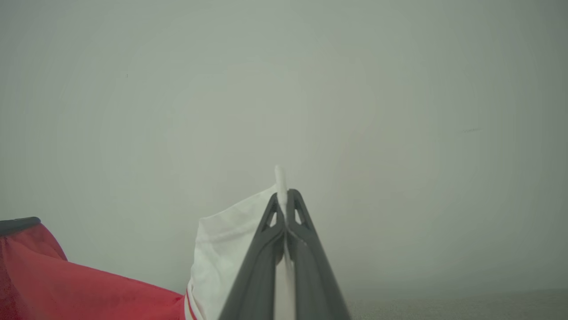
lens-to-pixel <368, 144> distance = 360 millimeters
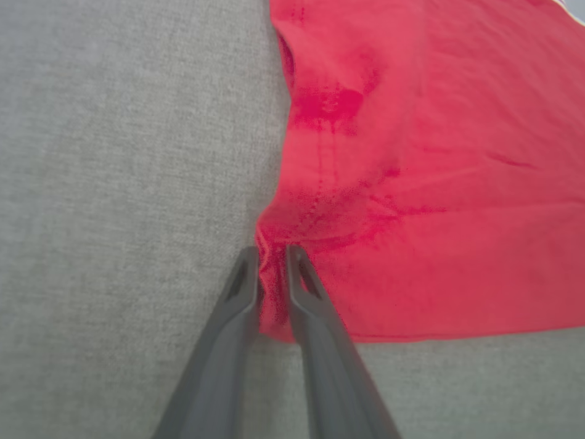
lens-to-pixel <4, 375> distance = 71 millimeters
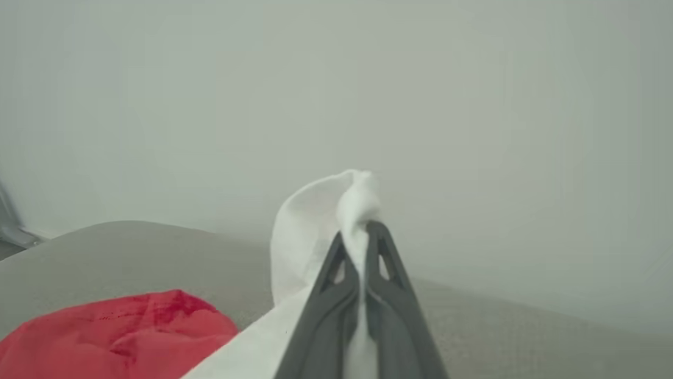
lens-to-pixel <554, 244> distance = 383 millimeters
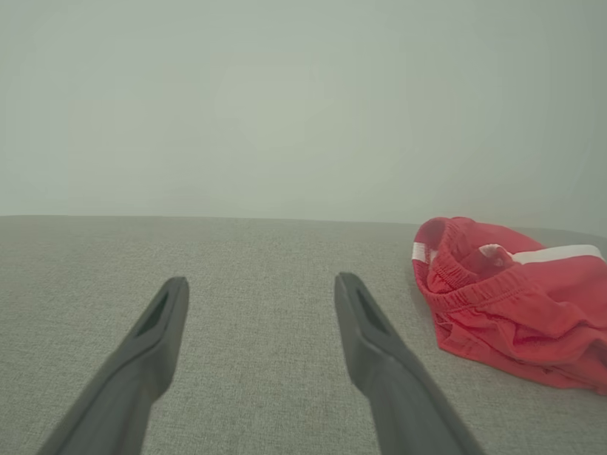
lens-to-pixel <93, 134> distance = 677 millimeters
